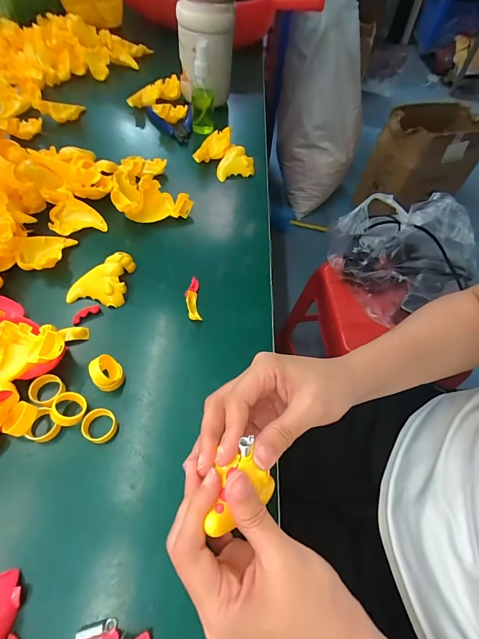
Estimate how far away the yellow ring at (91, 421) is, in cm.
26.6
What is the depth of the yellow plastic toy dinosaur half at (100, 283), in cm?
34.4
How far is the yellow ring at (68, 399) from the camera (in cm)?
26.4
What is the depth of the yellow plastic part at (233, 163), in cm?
48.5
